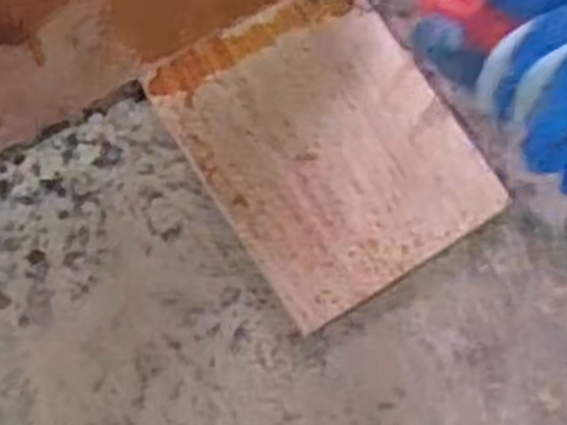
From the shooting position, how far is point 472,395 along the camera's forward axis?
18.62 inches

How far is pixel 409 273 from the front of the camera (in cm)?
47.4

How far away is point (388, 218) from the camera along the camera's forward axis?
48.3cm

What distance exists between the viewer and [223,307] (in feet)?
1.575

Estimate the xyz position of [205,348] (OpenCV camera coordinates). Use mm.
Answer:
(-37, 65, 473)

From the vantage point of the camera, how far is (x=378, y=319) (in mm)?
483

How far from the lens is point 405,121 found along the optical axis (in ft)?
1.639

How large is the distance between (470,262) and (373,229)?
0.054 meters

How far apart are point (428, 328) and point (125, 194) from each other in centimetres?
16.4

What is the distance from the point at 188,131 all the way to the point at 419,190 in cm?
11.8

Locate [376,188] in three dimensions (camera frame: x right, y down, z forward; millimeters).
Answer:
(46, -12, 488)

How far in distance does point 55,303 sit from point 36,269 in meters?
0.020

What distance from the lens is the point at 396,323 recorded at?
483 millimetres

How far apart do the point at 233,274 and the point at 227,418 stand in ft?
0.228

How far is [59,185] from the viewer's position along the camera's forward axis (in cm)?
50.0

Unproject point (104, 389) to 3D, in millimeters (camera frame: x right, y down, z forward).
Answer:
(-84, 83, 465)

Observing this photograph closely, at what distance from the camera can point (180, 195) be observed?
0.499m

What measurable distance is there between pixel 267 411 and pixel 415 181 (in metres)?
0.132
